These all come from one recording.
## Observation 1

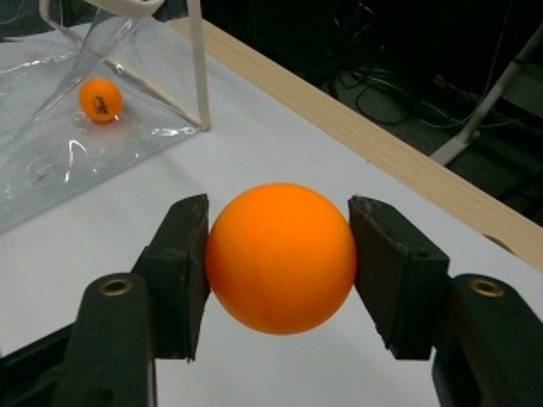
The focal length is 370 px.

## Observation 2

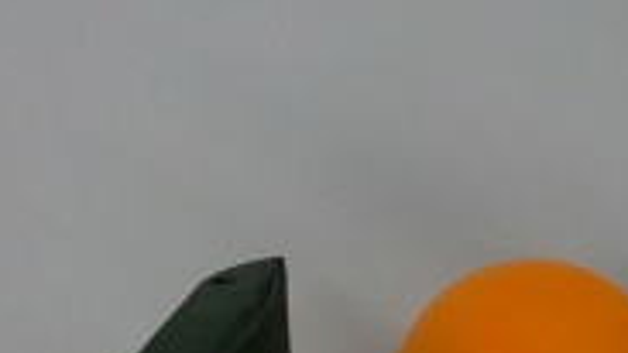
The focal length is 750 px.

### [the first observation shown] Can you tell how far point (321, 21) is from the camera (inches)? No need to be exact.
About 59in

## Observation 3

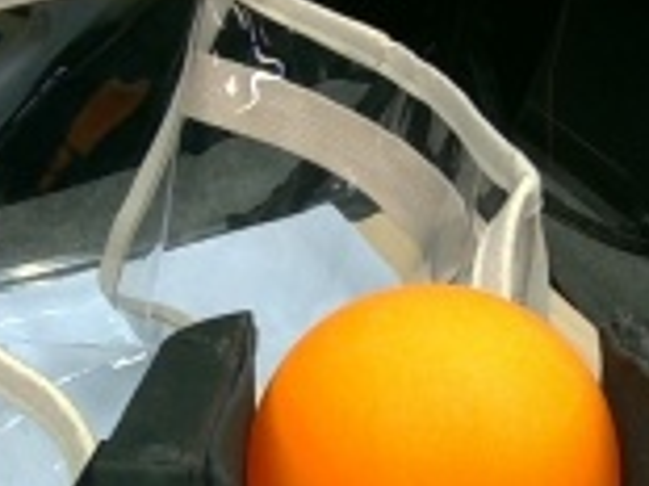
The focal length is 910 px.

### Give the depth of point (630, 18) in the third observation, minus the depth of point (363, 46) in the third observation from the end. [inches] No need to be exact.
-14in

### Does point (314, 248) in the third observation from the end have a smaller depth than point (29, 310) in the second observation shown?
Yes

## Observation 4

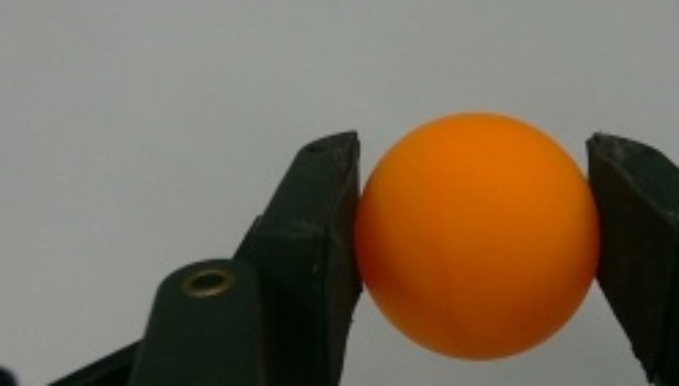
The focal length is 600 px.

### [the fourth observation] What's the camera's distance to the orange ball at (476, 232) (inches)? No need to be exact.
About 3in

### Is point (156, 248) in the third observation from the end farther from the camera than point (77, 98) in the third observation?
No

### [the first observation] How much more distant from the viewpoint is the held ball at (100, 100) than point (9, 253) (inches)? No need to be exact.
About 3in

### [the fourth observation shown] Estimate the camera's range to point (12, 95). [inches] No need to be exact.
About 9in

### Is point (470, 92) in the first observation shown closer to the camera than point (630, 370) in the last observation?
No

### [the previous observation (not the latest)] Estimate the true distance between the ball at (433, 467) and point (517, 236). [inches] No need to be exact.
About 5in

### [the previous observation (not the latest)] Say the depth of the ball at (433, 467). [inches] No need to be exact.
About 3in

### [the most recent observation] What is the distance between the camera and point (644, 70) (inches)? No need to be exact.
About 10in

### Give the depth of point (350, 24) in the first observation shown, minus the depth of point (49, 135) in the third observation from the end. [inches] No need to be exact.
62in

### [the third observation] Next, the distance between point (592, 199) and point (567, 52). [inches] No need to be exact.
About 11in

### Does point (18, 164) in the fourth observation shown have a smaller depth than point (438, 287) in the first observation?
No

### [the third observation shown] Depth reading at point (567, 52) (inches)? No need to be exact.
About 61in

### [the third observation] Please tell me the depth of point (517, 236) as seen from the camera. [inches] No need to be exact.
About 8in

